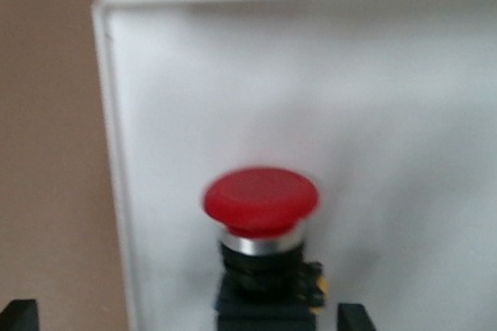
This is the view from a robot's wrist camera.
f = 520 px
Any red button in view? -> yes
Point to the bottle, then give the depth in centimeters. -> not in frame
